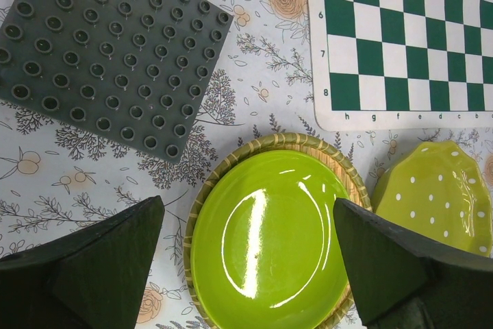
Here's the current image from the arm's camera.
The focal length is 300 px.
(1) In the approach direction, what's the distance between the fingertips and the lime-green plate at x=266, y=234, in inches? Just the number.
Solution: 1.2
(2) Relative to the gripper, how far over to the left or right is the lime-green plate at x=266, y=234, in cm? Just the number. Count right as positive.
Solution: 1.6
